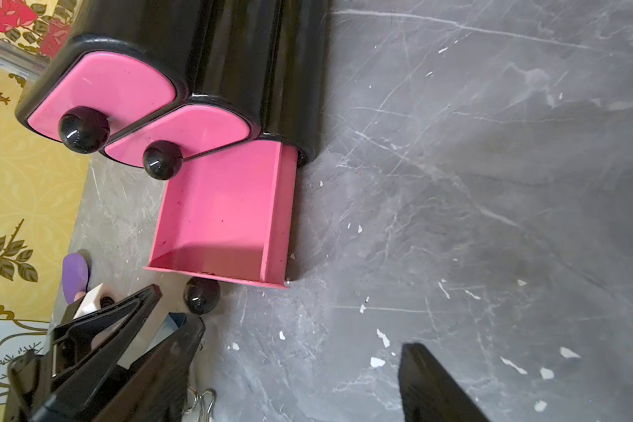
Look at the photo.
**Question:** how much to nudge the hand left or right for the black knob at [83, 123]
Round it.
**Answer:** 14 centimetres to the left

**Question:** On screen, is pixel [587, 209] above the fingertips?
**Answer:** Yes

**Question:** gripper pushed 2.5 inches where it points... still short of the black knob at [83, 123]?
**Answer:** Yes

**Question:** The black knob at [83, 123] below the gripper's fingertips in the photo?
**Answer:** No

